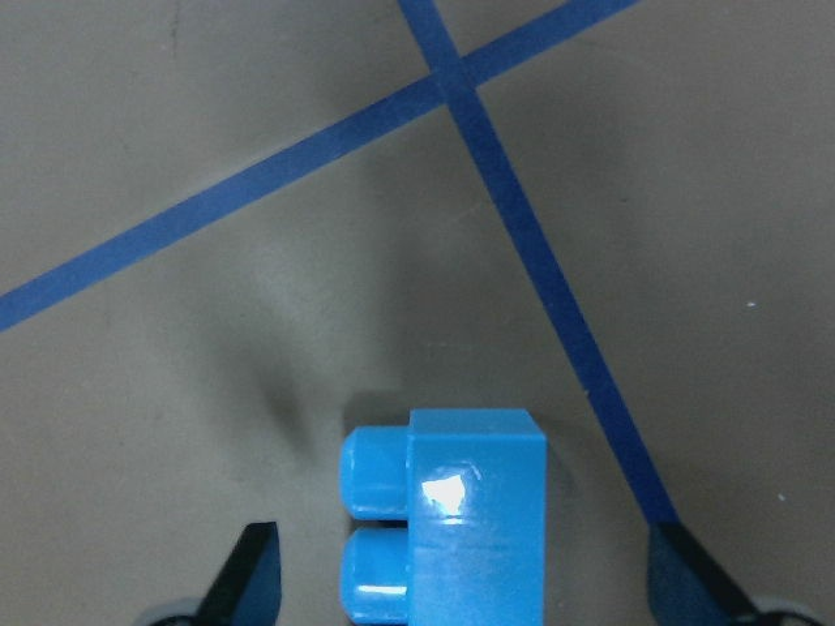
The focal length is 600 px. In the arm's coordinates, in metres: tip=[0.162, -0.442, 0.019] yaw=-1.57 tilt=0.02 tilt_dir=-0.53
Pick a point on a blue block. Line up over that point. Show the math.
Blue block: pixel (465, 564)
Spot straight below the gripper: (467, 531)
Offset right in the picture: about -0.002 m
Offset up in the picture: about -0.005 m
Picture right, in the arm's axes = (cos(yaw), sin(yaw)) = (cos(-1.57), sin(-1.57)) = (0.001, -1.000)
Picture up, in the arm's axes = (-sin(yaw), cos(yaw)) = (1.000, 0.001)
Move = offset right * picture right + offset up * picture up = -0.002 * (0.001, -1.000) + (-0.005) * (1.000, 0.001) = (-0.005, 0.002) m
New position = tip + move = (0.162, -0.442) + (-0.005, 0.002) = (0.157, -0.440) m
Distance to move = sqrt((-0.005)^2 + 0.002^2) = 0.005 m
Lined up already (within 0.02 m)? 0.005 < 0.02, so yes
